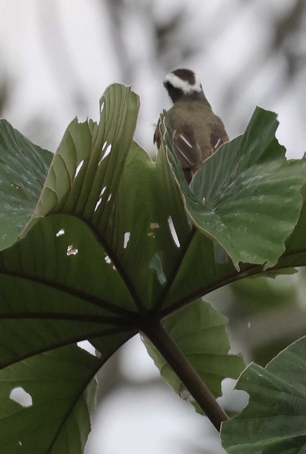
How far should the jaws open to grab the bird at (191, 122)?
That'd be about 0.064 m.
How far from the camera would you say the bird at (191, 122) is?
It's about 0.926 m away.
